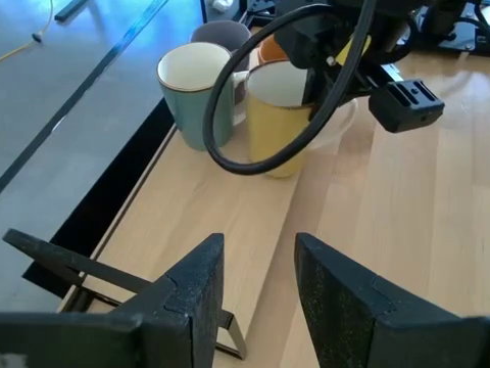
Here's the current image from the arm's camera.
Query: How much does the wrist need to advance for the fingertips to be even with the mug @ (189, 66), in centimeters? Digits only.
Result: 33.2
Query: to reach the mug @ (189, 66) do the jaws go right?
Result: nope
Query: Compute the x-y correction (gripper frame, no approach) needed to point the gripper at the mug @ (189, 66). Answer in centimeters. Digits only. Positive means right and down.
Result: (-5.8, -5.6)
